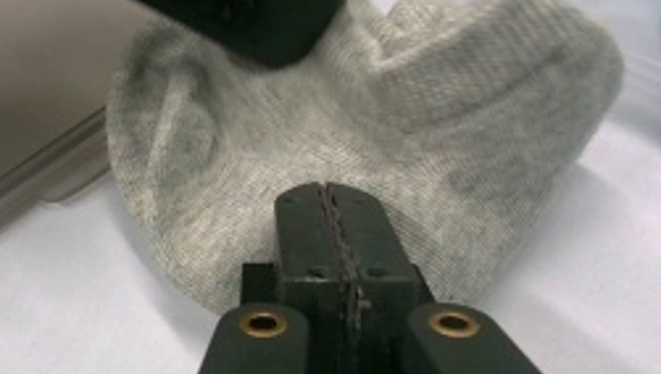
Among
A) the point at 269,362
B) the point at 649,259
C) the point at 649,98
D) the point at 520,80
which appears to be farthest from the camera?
the point at 649,98

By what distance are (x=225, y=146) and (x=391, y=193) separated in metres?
0.037

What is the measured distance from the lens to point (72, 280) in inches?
5.15

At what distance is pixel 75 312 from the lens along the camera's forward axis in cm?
12.5

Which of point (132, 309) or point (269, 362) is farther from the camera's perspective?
point (132, 309)

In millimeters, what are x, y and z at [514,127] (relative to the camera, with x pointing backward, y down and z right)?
(-96, -10, 30)

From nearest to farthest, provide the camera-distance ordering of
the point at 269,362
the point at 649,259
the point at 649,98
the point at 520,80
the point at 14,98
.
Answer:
the point at 269,362 < the point at 520,80 < the point at 649,259 < the point at 649,98 < the point at 14,98

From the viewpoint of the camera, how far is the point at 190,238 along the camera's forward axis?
0.105 m

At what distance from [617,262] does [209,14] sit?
0.302 feet

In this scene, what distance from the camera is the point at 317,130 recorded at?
10.8 cm

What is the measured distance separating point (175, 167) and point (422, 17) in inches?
2.07

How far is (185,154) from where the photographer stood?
0.110 meters

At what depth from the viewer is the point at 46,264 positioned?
134mm

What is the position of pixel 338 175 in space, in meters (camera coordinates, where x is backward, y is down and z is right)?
(-0.103, -0.002, 0.001)

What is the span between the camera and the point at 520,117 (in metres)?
0.096

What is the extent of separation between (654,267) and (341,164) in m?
0.063

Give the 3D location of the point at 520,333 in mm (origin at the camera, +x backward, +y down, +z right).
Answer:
(-110, 27, 35)

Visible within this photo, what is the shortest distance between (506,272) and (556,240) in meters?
0.019

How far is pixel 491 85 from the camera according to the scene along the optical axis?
0.093 meters

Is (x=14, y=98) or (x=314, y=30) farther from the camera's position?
(x=14, y=98)

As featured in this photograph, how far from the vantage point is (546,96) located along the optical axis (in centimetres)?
9.4

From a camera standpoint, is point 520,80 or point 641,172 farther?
point 641,172

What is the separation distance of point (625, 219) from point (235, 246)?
0.079m
